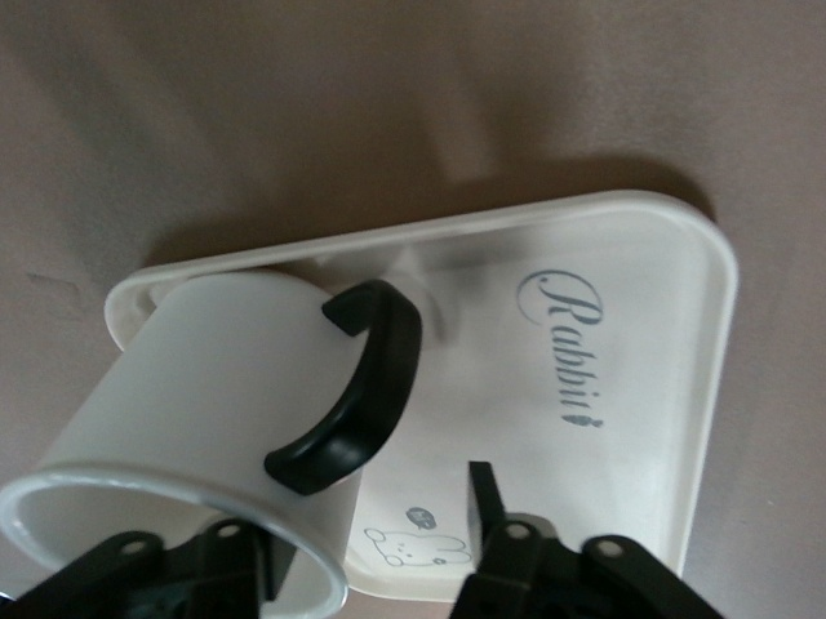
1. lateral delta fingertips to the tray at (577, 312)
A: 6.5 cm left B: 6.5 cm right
B
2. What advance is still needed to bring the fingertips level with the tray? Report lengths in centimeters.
1.3 cm
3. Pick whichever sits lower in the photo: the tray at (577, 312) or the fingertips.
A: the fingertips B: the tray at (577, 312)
A
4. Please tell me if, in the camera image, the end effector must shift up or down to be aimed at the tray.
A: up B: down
A
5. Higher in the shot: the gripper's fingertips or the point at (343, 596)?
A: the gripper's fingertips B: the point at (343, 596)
A
